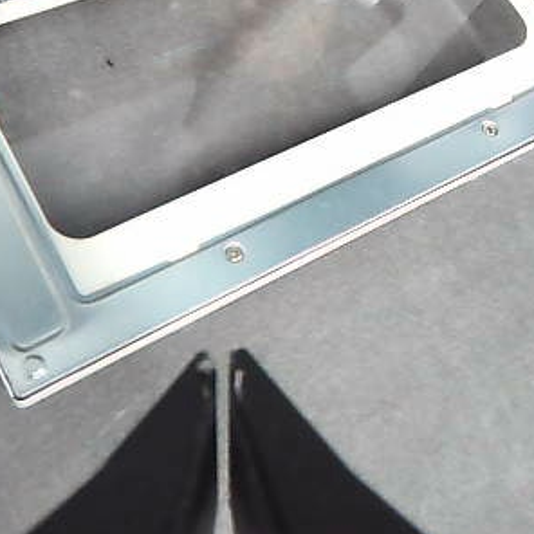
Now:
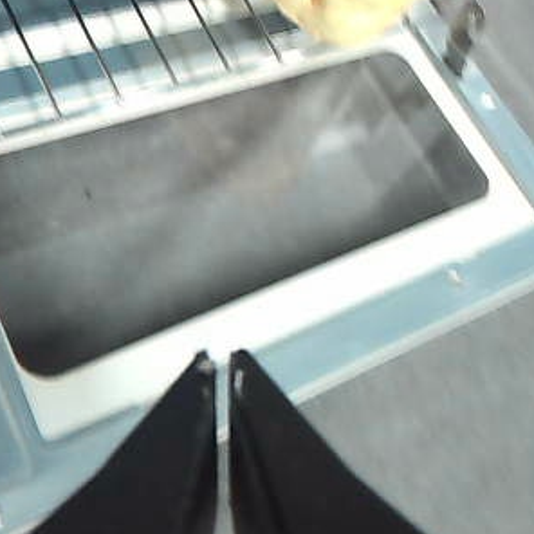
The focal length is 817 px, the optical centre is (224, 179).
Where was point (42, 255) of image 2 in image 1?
[67, 123]
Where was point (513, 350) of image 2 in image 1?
out of view
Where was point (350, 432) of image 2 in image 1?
[386, 283]
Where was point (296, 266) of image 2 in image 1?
[326, 124]
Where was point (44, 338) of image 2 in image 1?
[74, 201]
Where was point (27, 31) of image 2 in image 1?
out of view
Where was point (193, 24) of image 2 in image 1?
out of view
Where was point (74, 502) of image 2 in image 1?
on the gripper
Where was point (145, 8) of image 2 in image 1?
out of view
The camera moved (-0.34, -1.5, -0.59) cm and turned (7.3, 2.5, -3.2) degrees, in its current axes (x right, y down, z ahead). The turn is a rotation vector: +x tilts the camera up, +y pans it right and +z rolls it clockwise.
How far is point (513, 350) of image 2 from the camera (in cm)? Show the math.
Same point in image 1: out of view, so can't triangulate
Depth by eye ≈ 38.0 cm
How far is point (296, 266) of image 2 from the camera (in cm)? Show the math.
Same point in image 1: (326, 124)
Lens distortion: small
Corrected for the turn = (326, 124) rotated by (-7.3, -2.5, 3.2) degrees = (290, 233)
Shift in y = 233 − 266 = -33 px
Pixels from centre = 233 − 179 = 54 px
Depth = (focal length × move down − pixels from centre × move ahead) ÷ shift = (817 × (-1.5) − 54 × (-0.59)) ÷ (-33) = (-1225.5 − (-31.86)) ÷ (-33) = -1193.64 ÷ (-33) = 36.2 cm
